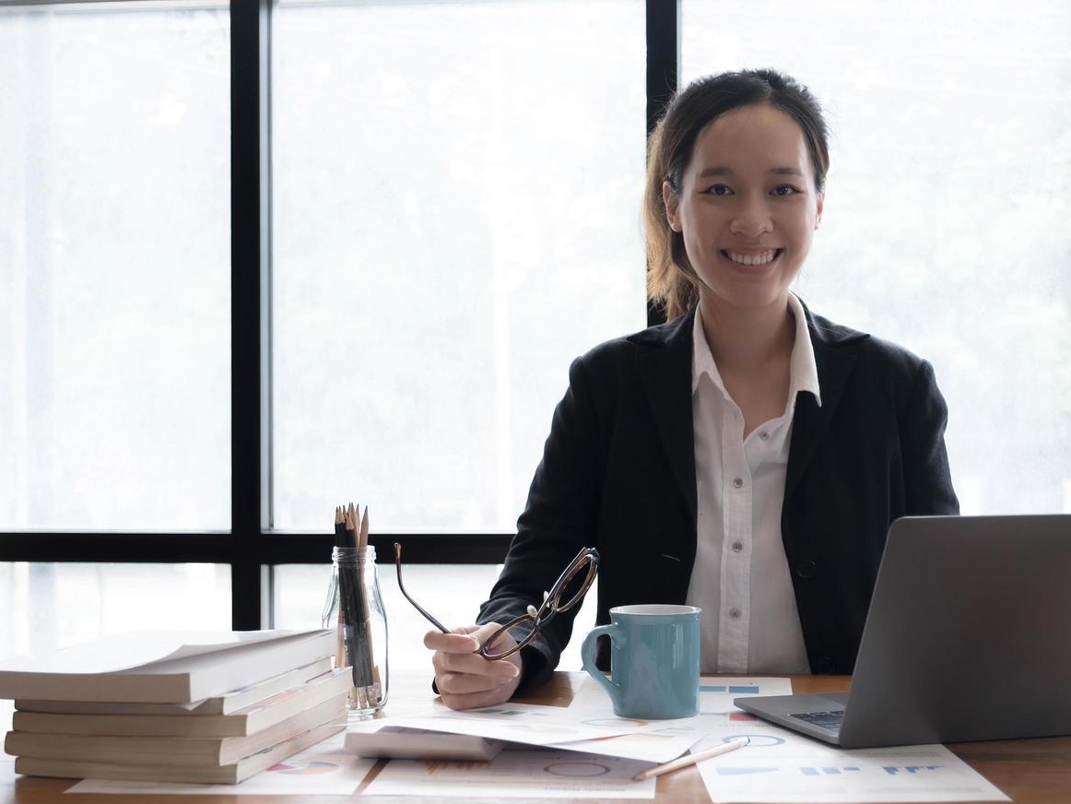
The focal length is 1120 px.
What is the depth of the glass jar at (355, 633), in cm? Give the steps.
Edge pixels: (341, 546), (373, 718)
Actual size ≈ 18.2 cm
Size in pixels = √((373 − 341)² + (718 − 546)²) = 175 px
Distance = focal length × actual size ÷ size in pixels = 1120 × 18.2 ÷ 175 = 116.5 cm
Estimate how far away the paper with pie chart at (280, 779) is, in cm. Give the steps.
Edge pixels: (72, 785), (363, 783)
Actual size ≈ 23.0 cm
Size in pixels = √((363 − 72)² + (785 − 783)²) = 291 px
Distance = focal length × actual size ÷ size in pixels = 1120 × 23.0 ÷ 291 = 88.5 cm
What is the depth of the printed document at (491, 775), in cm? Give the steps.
Edge pixels: (372, 779), (655, 782)
Actual size ≈ 22.4 cm
Size in pixels = √((655 − 372)² + (782 − 779)²) = 283 px
Distance = focal length × actual size ÷ size in pixels = 1120 × 22.4 ÷ 283 = 88.7 cm
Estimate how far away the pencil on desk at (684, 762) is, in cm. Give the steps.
Edge pixels: (636, 779), (748, 739)
Actual size ≈ 9.8 cm
Size in pixels = √((748 − 636)² + (779 − 739)²) = 119 px
Distance = focal length × actual size ÷ size in pixels = 1120 × 9.8 ÷ 119 = 92.2 cm
